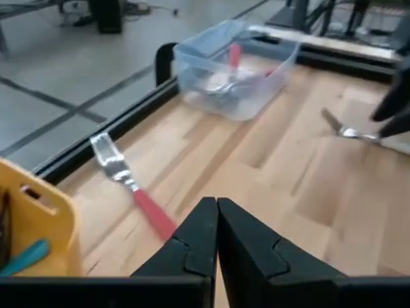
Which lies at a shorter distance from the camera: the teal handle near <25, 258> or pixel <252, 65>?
teal handle near <25, 258>
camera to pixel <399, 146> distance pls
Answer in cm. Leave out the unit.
41.4
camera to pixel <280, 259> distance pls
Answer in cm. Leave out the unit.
6.4
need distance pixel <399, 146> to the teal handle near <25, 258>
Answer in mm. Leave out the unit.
440
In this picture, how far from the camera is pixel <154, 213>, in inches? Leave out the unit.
12.2
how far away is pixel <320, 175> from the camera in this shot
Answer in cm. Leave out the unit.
37.3
